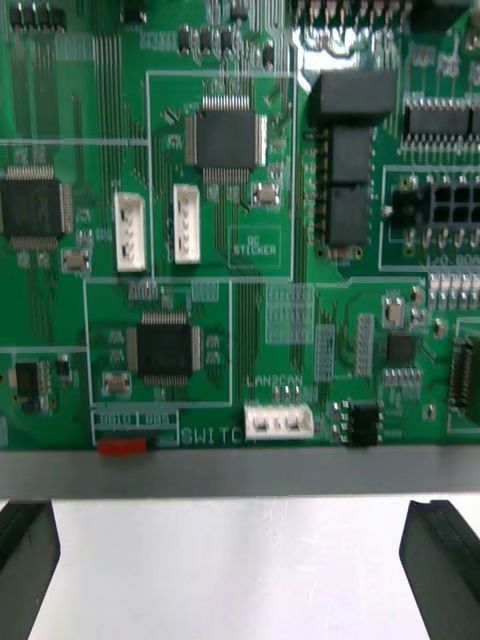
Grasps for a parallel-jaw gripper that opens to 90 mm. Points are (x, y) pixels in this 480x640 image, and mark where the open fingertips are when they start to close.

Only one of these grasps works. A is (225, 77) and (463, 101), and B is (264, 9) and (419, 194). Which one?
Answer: A

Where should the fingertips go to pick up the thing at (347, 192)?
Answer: [[227, 118], [460, 93]]

